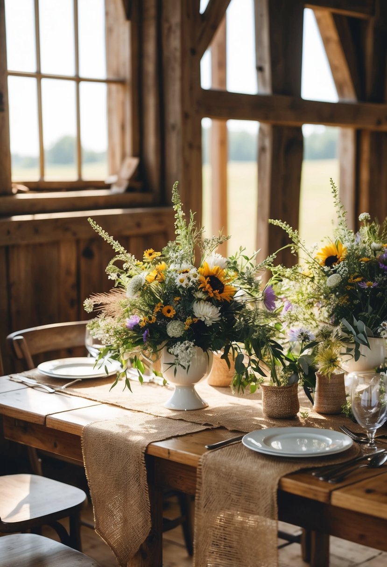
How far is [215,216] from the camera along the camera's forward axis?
13.9 feet

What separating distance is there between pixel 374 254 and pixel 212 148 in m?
2.32

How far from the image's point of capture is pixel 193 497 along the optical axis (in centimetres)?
300

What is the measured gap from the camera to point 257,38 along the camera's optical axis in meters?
3.90

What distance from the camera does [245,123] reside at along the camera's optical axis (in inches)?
165

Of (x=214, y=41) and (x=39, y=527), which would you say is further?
(x=214, y=41)

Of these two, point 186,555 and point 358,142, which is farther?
point 358,142

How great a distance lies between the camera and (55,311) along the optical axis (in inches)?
126

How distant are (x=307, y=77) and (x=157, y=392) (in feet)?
9.11

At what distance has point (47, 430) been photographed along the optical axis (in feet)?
6.35

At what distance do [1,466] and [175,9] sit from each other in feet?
7.21

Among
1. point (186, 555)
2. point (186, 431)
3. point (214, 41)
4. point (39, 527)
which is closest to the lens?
point (186, 431)

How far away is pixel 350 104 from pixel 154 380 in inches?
108

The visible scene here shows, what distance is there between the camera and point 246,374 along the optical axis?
184cm

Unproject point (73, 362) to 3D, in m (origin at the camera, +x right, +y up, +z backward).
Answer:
(-0.39, -0.25, -2.36)

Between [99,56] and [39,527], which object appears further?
[99,56]

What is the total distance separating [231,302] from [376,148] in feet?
10.3

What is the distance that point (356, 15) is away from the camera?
432 cm

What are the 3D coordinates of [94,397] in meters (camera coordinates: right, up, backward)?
(-0.27, -0.31, -2.03)

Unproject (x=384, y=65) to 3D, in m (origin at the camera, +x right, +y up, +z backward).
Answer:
(1.19, 1.36, -4.59)

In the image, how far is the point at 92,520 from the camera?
299 cm

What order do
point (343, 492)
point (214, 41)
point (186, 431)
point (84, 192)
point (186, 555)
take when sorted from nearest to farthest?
point (343, 492)
point (186, 431)
point (186, 555)
point (84, 192)
point (214, 41)

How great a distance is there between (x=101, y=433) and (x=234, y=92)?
241cm
